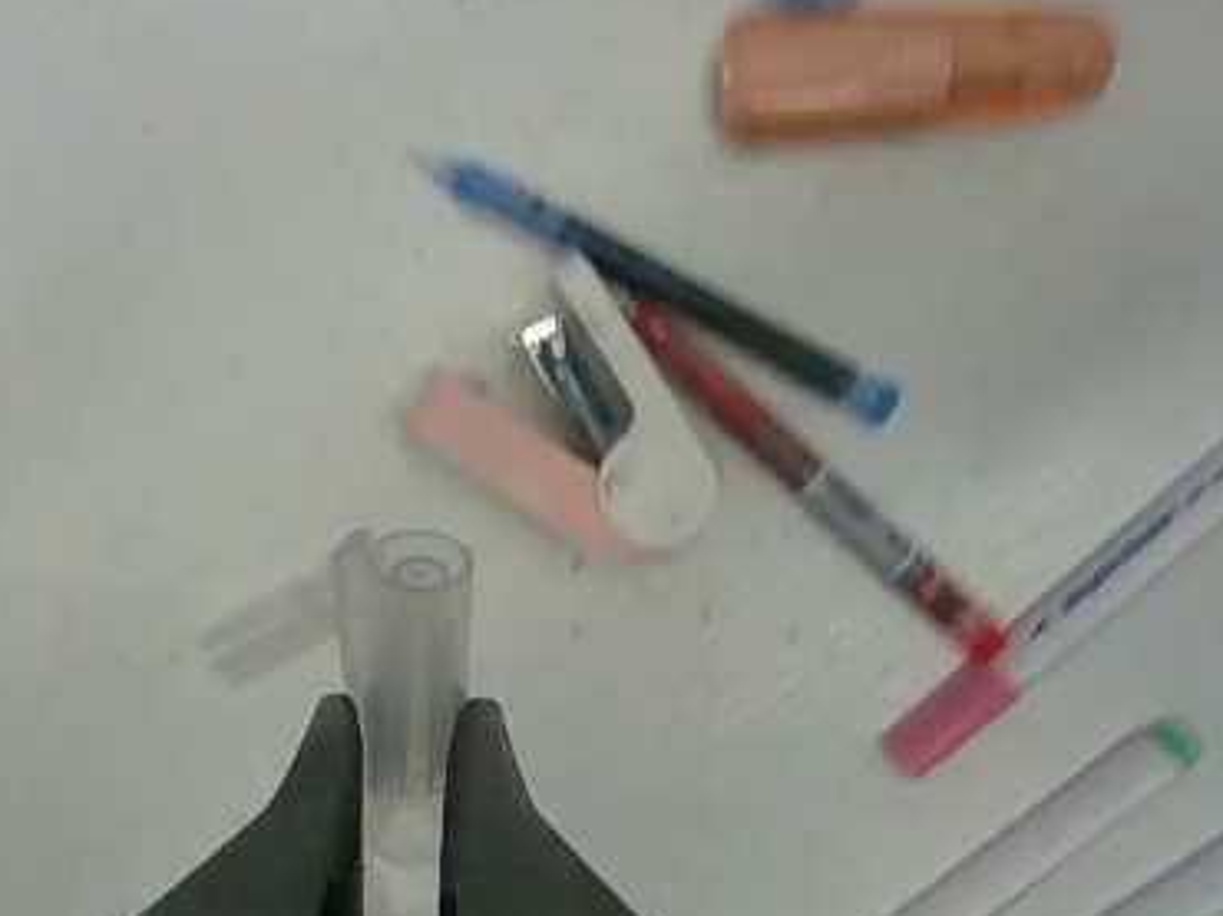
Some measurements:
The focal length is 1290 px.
What's the end-to-end length of the orange highlighter at (890, 67)? Report lengths in cm. Reply in plain English. A ruler laid along the orange highlighter at (890, 67) would read about 9.2 cm.
Please give distance of the blue pen at (861, 391) from the orange highlighter at (890, 67). Report lengths in cm. Reply in plain English. The direct distance between the blue pen at (861, 391) and the orange highlighter at (890, 67) works out to 7.2 cm.
Camera-to-blue pen at (861, 391) range? Report lengths in cm. Reply in plain English. The range from the camera to the blue pen at (861, 391) is 30.0 cm.
